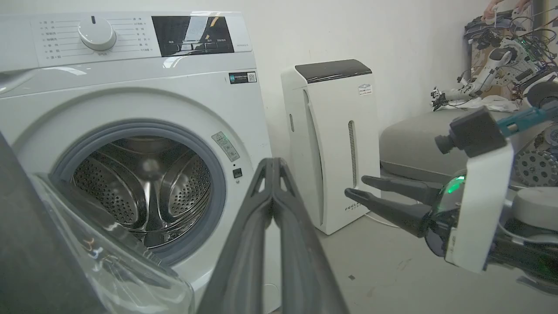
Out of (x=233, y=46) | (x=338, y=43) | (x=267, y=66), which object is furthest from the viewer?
(x=338, y=43)

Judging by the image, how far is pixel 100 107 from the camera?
386 mm

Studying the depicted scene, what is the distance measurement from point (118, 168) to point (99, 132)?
0.395 metres

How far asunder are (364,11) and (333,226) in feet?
4.244

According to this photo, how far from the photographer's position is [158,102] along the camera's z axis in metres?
0.430

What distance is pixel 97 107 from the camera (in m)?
0.383

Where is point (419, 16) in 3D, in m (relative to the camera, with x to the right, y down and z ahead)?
(1.082, -1.024, 1.549)

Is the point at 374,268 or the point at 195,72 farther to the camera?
the point at 374,268

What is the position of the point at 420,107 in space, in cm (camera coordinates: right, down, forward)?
(119.9, -37.1, 173.7)

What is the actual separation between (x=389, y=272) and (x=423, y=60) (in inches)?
65.78

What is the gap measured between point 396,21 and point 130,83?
1717mm

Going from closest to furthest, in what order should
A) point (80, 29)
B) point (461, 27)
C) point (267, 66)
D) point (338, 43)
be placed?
point (80, 29)
point (267, 66)
point (338, 43)
point (461, 27)

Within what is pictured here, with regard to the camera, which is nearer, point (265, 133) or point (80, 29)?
point (80, 29)

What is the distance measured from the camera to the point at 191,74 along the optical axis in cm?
44.2

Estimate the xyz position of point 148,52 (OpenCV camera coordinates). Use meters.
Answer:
(-0.248, -0.191, 0.404)

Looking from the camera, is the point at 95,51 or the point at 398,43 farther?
the point at 398,43

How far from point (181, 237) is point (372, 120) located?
86.2 centimetres

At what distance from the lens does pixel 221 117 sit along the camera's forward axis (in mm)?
480

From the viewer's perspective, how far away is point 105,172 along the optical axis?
695mm

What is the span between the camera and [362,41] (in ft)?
4.363

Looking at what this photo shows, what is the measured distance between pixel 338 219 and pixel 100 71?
96.6 centimetres

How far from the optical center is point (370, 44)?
136.4 centimetres

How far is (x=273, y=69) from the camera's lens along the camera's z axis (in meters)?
1.090
